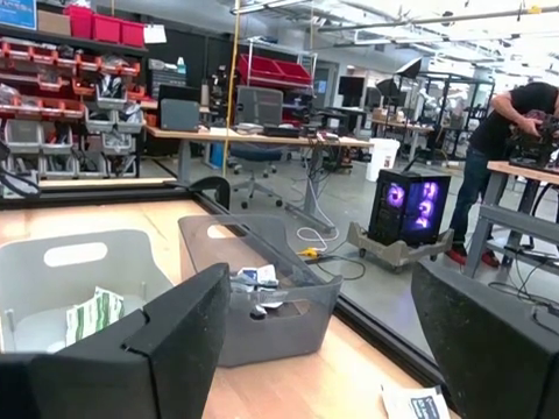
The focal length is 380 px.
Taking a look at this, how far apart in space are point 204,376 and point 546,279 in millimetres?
2943

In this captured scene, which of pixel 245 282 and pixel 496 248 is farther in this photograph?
pixel 496 248

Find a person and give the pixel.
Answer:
(521, 122)

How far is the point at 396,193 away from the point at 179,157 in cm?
150.5

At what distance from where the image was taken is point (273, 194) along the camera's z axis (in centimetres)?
333.5

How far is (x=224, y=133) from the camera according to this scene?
244.4 centimetres

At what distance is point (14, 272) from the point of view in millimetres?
372

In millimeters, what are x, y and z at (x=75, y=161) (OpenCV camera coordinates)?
(-1247, -294, 2294)

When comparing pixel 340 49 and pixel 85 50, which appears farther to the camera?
pixel 340 49

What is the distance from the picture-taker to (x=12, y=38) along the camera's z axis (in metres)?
2.012

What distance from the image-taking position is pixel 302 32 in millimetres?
4720

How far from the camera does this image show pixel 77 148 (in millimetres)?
2277

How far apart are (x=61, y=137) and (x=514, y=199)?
293.6 centimetres

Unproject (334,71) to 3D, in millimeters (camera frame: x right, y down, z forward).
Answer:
(687, -1709, 4649)

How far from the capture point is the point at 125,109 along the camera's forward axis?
7.302 ft

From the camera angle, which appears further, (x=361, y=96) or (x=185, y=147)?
(x=361, y=96)

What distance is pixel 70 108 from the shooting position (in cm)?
220.5

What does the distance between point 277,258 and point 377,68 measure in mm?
4954
